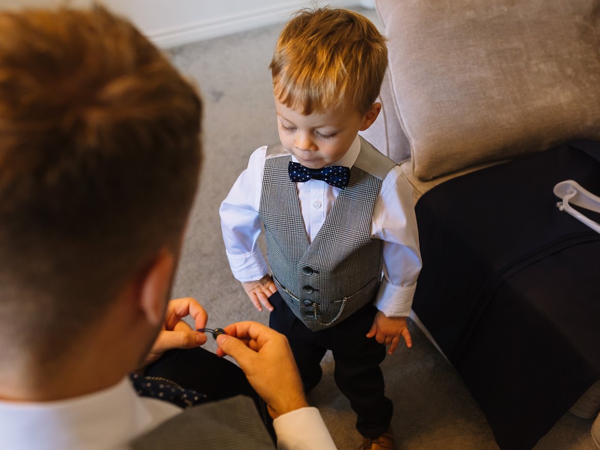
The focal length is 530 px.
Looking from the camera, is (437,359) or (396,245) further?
(437,359)

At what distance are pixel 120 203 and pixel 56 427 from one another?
9.0 inches

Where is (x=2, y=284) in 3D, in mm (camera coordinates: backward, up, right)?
(-422, -47, -236)

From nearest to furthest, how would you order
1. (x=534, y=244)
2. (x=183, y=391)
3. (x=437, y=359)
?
(x=183, y=391)
(x=534, y=244)
(x=437, y=359)

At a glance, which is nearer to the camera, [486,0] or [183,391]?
[183,391]

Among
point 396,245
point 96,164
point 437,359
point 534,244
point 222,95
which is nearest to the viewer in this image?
point 96,164

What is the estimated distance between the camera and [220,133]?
7.79 feet

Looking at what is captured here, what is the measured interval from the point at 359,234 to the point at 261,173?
9.0 inches

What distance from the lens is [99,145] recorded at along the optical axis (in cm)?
40

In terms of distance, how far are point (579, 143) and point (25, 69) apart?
4.82 feet

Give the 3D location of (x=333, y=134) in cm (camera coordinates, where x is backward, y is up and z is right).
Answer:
(-91, 15, 6)

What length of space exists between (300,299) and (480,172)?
0.69 meters

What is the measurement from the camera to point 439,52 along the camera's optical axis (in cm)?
144

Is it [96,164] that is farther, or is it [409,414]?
[409,414]

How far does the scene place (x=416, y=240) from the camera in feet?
3.43

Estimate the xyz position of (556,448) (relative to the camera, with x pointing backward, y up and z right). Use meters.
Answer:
(-1.28, -0.54, 0.62)

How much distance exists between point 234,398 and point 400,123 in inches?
39.9

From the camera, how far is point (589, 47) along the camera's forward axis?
1.54 metres

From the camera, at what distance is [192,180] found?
1.65ft

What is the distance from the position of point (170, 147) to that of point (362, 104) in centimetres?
52

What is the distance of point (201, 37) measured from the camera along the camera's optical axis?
3040mm

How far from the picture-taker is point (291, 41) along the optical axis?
910 mm

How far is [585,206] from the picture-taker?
4.46ft
